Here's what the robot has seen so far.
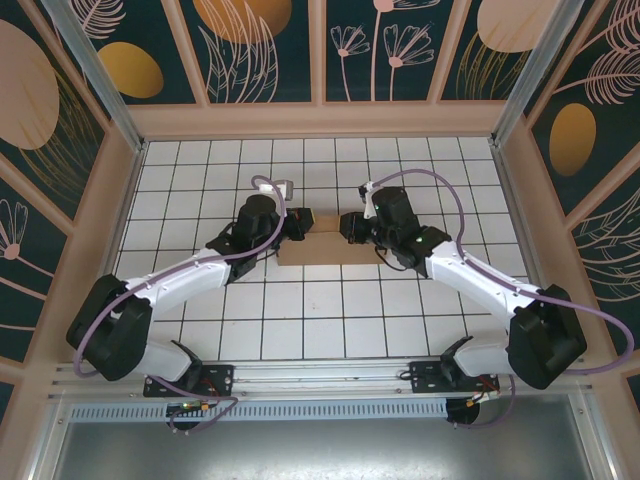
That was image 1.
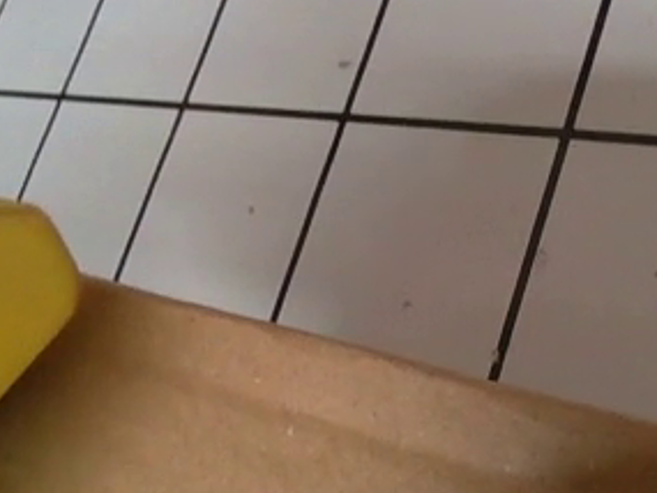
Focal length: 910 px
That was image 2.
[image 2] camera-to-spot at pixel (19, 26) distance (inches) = 21.8
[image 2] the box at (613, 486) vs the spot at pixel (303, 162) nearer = box at (613, 486)
